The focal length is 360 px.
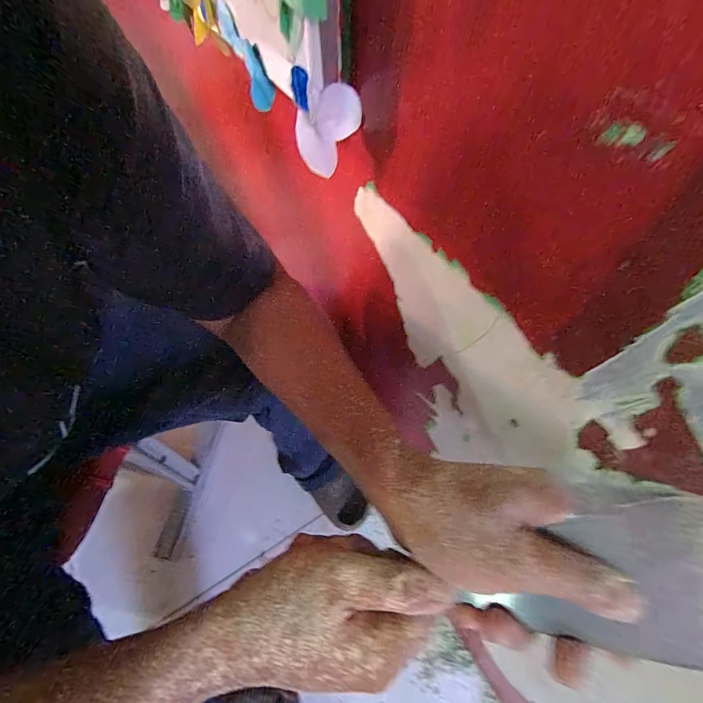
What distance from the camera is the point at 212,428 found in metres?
0.796

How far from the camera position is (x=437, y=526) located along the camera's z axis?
170 millimetres

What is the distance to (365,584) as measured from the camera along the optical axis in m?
0.173

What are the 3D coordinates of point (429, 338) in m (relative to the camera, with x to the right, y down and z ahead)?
(0.062, -0.011, 0.284)

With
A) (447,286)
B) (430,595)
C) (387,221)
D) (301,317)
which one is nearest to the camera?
(430,595)

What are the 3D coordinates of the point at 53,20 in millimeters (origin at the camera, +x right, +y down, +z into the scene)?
(-148, -165, 177)

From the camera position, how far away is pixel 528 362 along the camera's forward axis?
0.199 m

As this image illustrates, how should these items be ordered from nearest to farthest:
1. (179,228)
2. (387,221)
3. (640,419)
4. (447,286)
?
(640,419)
(447,286)
(387,221)
(179,228)

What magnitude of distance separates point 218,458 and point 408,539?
0.700 meters

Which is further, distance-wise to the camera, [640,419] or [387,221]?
[387,221]

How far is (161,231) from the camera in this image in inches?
11.25

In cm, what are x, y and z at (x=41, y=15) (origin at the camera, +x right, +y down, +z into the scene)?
(-15.4, -16.6, 17.6)

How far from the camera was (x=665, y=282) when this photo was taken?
12.5 centimetres

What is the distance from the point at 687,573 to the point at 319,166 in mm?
304

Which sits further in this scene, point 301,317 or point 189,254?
point 301,317

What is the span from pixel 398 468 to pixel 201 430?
0.712 m

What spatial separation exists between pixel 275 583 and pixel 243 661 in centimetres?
3.3

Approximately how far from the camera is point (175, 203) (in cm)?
26.7

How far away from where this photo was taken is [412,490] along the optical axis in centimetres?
18.3

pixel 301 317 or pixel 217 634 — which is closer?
pixel 217 634

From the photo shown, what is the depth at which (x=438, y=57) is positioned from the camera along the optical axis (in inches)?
14.10

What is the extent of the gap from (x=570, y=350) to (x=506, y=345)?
1.60 inches

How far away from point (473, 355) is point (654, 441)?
0.106m
